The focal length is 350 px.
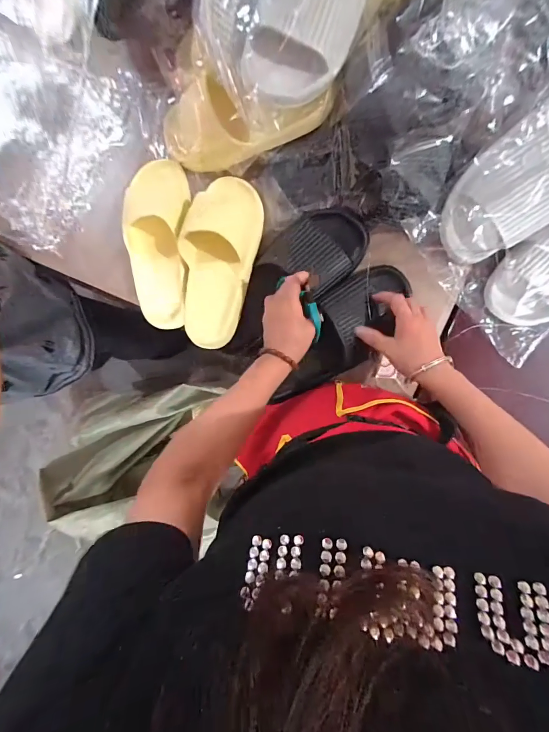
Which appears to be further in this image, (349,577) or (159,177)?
(159,177)

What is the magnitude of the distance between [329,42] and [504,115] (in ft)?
0.73

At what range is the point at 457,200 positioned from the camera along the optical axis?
0.45 metres

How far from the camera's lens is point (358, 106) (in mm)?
407

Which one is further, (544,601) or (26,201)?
(26,201)

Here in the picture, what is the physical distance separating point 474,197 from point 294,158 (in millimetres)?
237

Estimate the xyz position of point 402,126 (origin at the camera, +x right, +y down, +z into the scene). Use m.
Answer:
(0.150, -0.280, 0.414)

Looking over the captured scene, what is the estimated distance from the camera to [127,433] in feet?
3.57

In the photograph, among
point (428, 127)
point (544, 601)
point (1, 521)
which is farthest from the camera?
point (1, 521)

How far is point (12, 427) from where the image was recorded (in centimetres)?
135.8

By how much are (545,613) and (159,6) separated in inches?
30.06

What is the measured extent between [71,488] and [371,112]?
3.718 feet

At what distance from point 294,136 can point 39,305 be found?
47.7 cm

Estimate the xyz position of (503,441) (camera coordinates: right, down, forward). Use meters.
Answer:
(0.226, 0.075, 0.350)

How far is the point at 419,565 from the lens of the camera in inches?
6.51

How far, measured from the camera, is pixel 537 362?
0.49 meters

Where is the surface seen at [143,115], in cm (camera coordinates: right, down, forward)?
(-20.2, -38.6, 54.5)

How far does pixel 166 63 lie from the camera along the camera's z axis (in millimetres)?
521

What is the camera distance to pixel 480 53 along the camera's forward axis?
1.244 ft

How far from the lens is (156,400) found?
1.07 m

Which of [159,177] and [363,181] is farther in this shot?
[159,177]

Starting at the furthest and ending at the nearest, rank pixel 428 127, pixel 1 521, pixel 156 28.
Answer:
1. pixel 1 521
2. pixel 156 28
3. pixel 428 127

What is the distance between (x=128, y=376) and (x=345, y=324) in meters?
1.13
